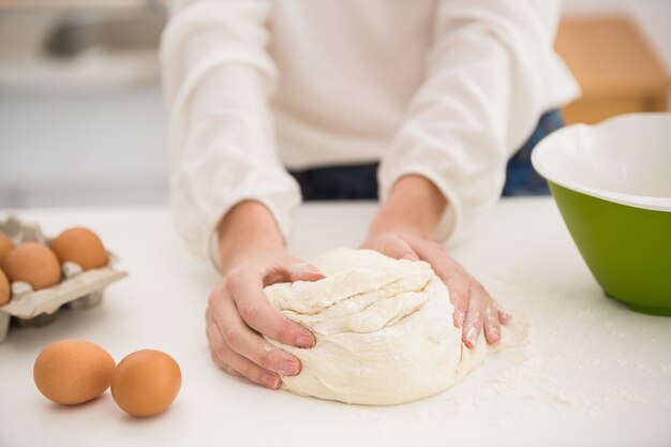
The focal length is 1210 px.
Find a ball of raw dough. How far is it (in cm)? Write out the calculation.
Pixel: (376, 330)
Opposite edges: (271, 304), (518, 341)
Size in pixels = √((518 - 271)² + (341 - 304)²) = 250 px
Physical size ≈ 18.0 cm
Distance = focal length × physical size / size in pixels = 1210 × 18.0 / 250 = 87.1 cm
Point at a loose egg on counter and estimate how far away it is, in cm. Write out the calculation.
Pixel: (73, 371)
Opposite edges: (33, 375), (114, 367)
Size in pixels = √((114 - 33)² + (375 - 367)²) = 81 px
Physical size ≈ 5.7 cm
Distance = focal length × physical size / size in pixels = 1210 × 5.7 / 81 = 85.1 cm
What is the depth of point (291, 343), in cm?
87.7
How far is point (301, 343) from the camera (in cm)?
87.3
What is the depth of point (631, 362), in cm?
88.6
